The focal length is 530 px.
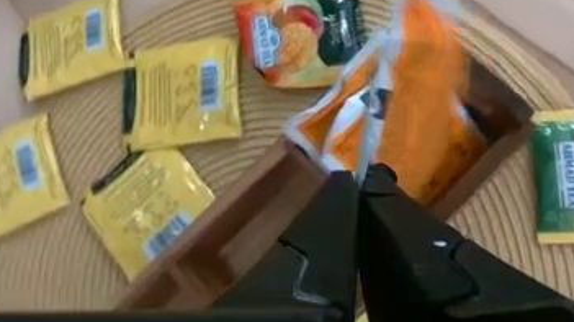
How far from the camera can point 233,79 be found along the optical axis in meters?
0.310

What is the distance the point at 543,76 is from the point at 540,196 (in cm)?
6.5

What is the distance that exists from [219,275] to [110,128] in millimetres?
118

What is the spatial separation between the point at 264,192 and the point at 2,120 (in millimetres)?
199

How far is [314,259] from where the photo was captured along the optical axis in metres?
0.070

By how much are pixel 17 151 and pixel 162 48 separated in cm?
11.0

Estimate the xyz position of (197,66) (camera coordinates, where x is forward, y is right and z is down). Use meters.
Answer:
(0.317, -0.053, -0.057)

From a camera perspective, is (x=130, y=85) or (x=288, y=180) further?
(x=130, y=85)

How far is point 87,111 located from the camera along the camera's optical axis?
1.104 ft

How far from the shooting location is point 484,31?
0.283m

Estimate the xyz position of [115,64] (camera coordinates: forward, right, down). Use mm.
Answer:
(331, -106, -60)

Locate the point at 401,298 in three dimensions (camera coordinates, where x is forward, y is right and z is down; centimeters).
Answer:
(7.4, 1.6, 1.9)

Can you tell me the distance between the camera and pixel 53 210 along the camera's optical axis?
1.067 feet

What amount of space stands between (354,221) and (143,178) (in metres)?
0.249

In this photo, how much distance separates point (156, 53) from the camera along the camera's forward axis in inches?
12.95

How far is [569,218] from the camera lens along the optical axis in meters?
0.252

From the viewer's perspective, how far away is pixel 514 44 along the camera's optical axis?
10.96 inches

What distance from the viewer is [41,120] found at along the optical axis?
1.111 ft

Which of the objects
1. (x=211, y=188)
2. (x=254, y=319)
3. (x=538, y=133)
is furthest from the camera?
(x=211, y=188)

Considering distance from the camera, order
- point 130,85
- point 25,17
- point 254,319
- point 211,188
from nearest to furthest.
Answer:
point 254,319
point 211,188
point 130,85
point 25,17

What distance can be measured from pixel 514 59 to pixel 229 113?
0.524 feet

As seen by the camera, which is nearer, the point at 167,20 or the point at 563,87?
the point at 563,87

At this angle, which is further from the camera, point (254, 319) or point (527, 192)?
point (527, 192)
